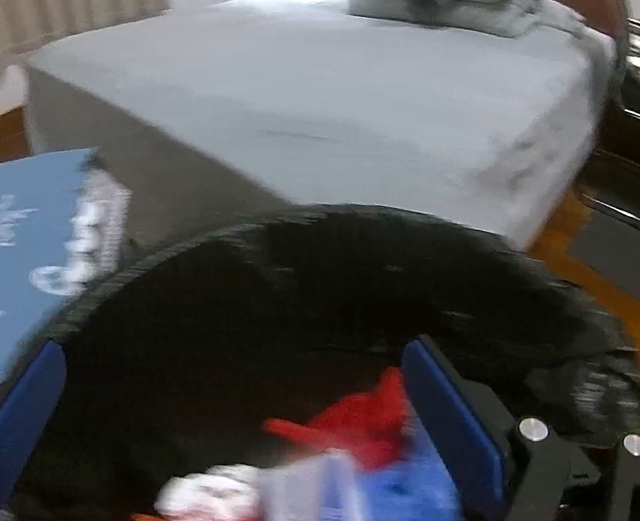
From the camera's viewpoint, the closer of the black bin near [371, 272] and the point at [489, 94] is the black bin near [371, 272].
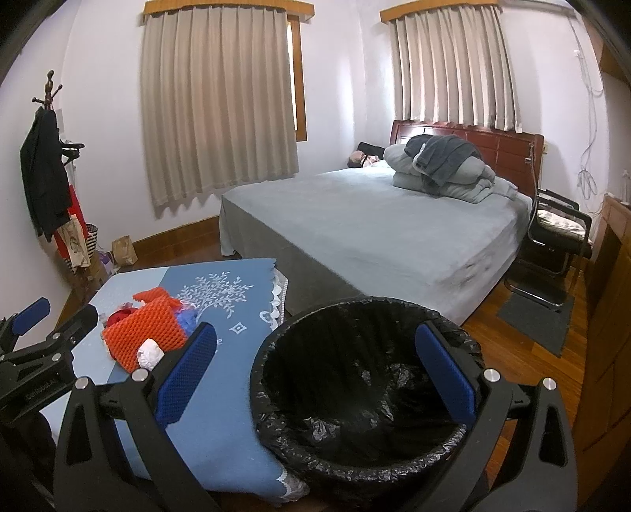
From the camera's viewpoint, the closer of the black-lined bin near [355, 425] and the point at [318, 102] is the black-lined bin near [355, 425].
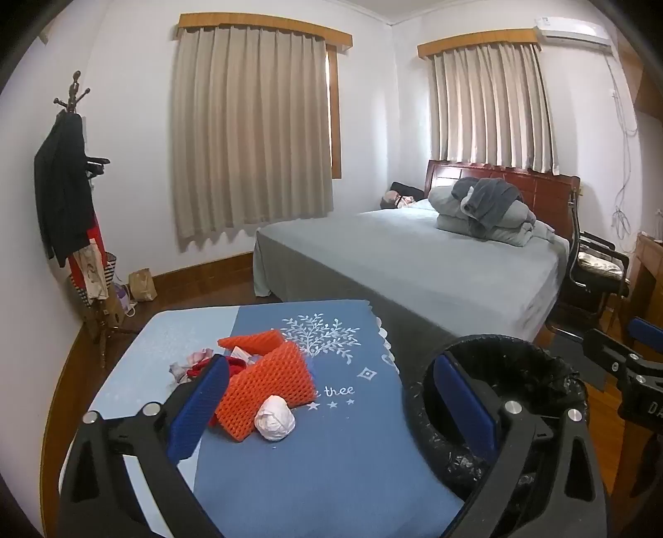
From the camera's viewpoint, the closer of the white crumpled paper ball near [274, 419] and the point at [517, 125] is the white crumpled paper ball near [274, 419].
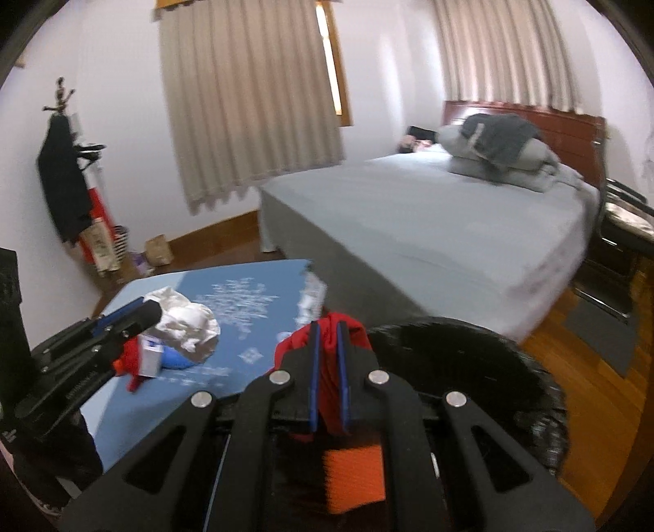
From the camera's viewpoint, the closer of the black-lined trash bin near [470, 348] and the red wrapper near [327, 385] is the red wrapper.
